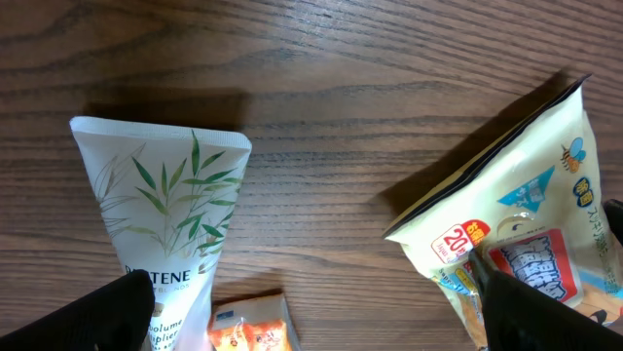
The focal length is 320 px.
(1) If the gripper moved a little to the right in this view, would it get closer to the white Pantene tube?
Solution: No.
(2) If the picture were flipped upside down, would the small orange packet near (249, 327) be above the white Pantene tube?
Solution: Yes.
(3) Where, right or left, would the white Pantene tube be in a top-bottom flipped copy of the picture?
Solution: Left.
